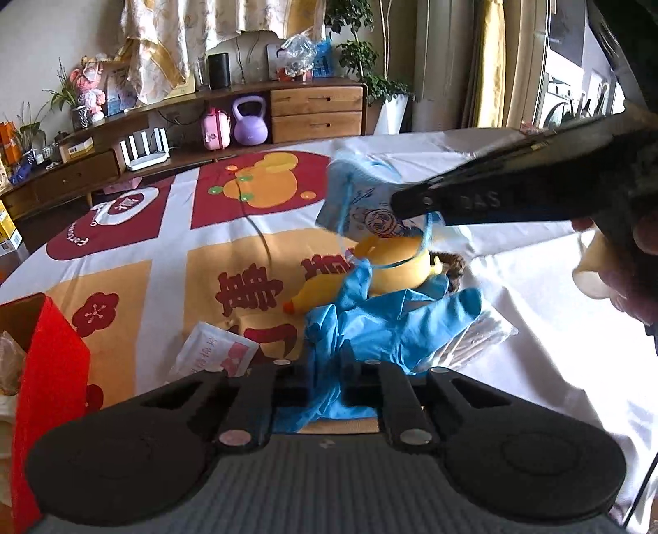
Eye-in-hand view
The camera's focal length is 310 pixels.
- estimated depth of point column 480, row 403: 7.3 cm
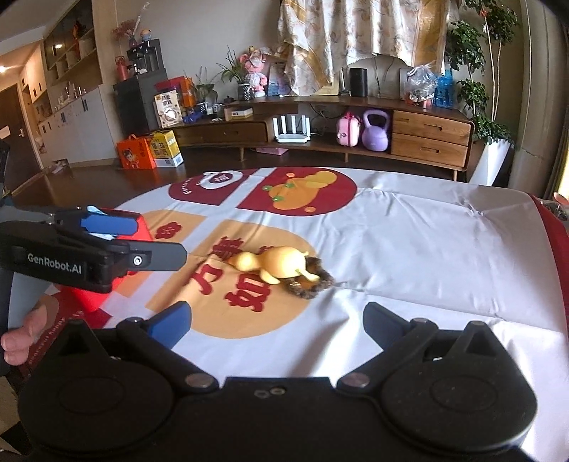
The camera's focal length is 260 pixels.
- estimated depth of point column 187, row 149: 228.6 cm
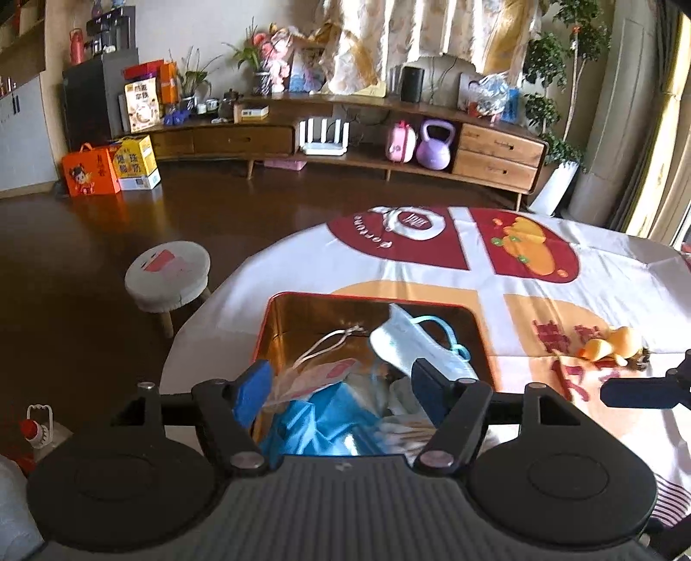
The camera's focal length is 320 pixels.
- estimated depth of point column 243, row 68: 150.4 cm
